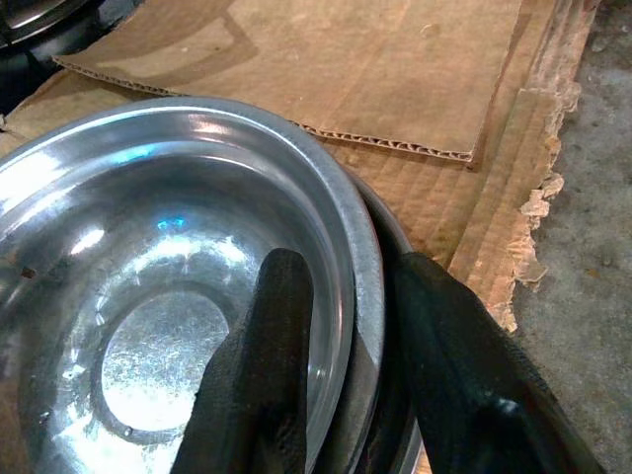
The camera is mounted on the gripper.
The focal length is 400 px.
**Question:** Can you estimate how far point (99, 331) is from point (237, 283) in centimeters?
**Answer:** 5.5

**Question:** Can you see whether point (237, 283) or point (344, 453) is farther from the camera?
**Answer:** point (237, 283)

**Question:** Which is farther from the spot the photo was taken from, point (149, 400) or point (431, 249)?
**Answer:** point (431, 249)

**Question:** From where this photo was taken, how far away is point (99, 331) in centimeters?
**Answer:** 14.9

**Question:** Is point (623, 243) less than 10 centimeters away from where the picture was taken?
**Answer:** no

**Question:** What's the distance to point (267, 160) from the camera position in centimeters?
**Answer:** 13.4

